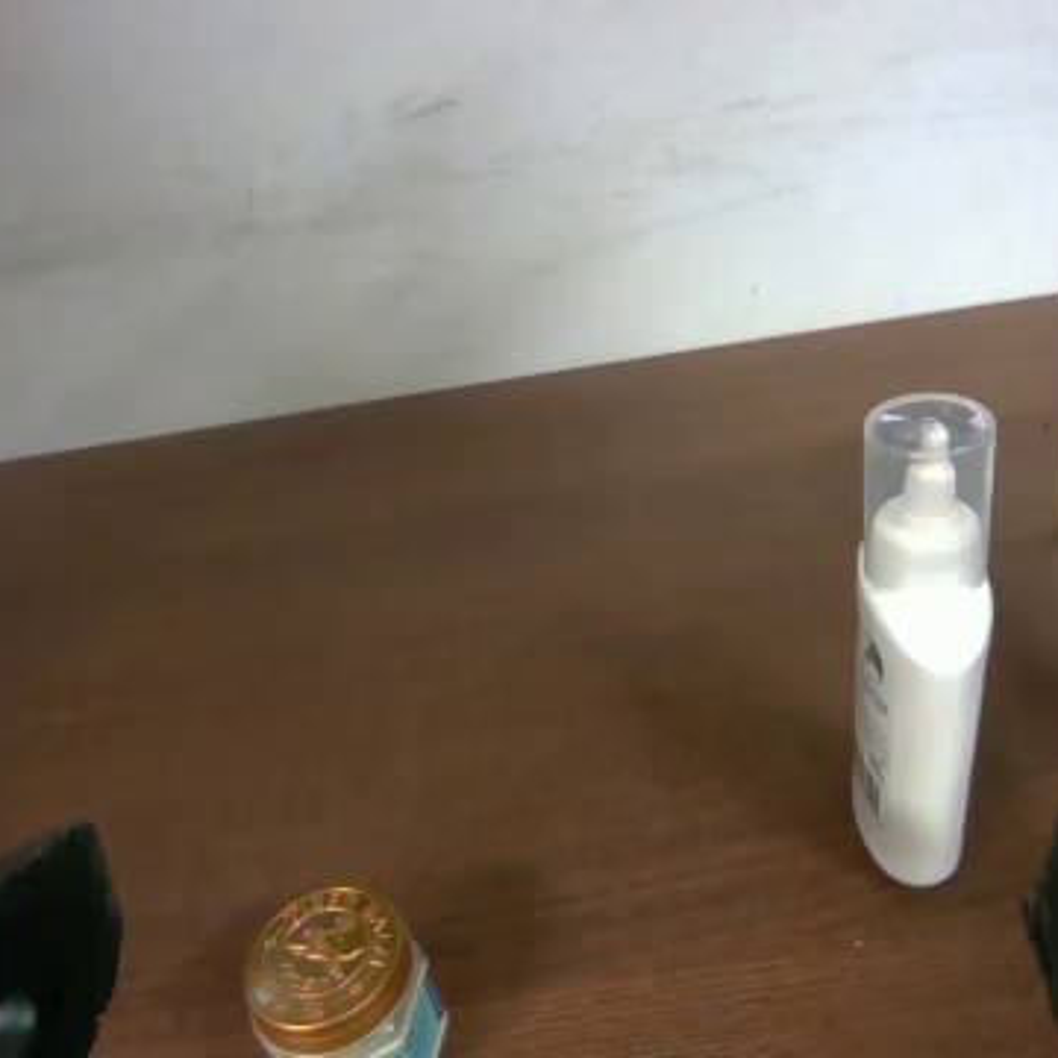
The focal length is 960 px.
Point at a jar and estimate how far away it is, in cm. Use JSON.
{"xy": [336, 974], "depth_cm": 22.5}
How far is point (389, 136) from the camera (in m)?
0.548
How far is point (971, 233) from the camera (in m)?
0.601
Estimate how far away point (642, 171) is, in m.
0.568
